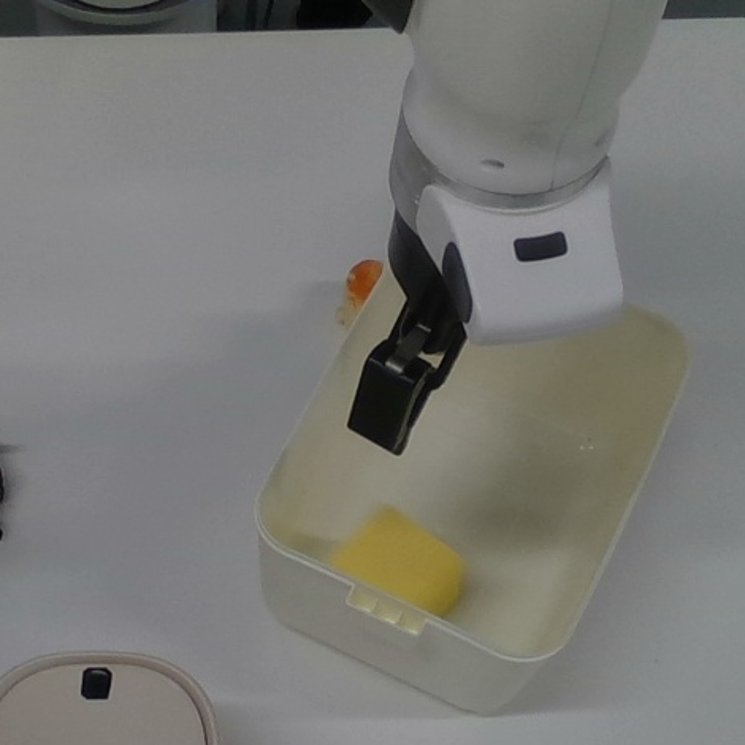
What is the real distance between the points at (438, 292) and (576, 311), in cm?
8.9
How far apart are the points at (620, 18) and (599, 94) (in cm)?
3.7
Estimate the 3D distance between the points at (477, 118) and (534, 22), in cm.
5.5
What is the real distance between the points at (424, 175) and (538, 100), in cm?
7.4
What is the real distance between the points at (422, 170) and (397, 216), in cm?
6.2
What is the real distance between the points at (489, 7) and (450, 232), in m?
0.106
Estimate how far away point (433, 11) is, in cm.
51.5
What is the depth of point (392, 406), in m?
0.681
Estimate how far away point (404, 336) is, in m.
0.673
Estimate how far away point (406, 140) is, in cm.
57.8
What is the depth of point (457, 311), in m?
0.652
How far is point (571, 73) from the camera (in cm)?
50.1
